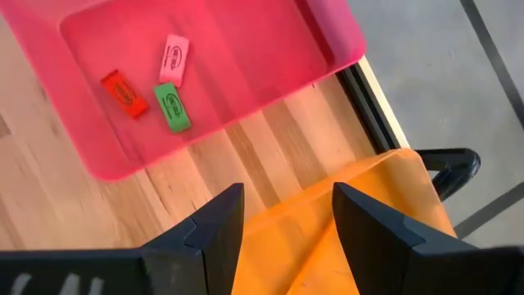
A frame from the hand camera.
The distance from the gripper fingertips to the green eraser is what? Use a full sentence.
The Euclidean distance from the gripper fingertips to the green eraser is 0.203m.
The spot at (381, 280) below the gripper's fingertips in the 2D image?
Yes.
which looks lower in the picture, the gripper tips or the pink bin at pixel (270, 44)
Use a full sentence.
In the picture, the gripper tips appear lower than the pink bin at pixel (270, 44).
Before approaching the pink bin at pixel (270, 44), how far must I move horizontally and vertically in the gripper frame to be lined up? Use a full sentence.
The in-plane displacement from the gripper axis to the pink bin at pixel (270, 44) amounts to 0.007m to the left and 0.060m up.
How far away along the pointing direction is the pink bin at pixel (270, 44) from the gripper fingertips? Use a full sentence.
The approach-axis offset between the TCP and the pink bin is 0.218m.
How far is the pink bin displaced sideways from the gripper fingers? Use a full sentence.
With respect to the gripper tips, the lateral displacement of the pink bin is 0.007m to the left.
